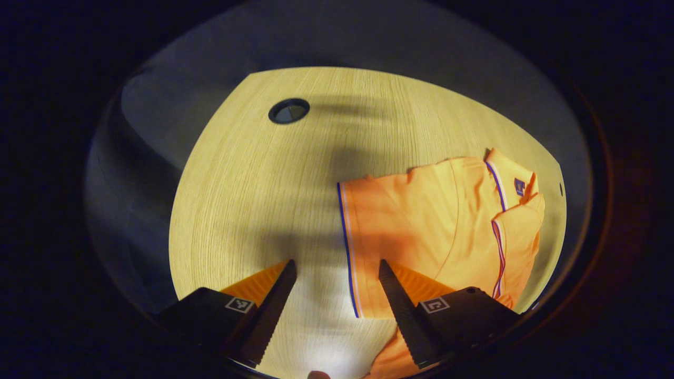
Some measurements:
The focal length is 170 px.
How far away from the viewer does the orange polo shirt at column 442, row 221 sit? 16.3 centimetres
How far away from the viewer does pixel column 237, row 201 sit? 16.9 centimetres
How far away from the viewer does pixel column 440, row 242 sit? 15.6 centimetres
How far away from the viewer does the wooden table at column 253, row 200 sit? 17.0 centimetres
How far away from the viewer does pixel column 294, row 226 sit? 16.5 centimetres
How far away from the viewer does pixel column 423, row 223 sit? 16.3 centimetres
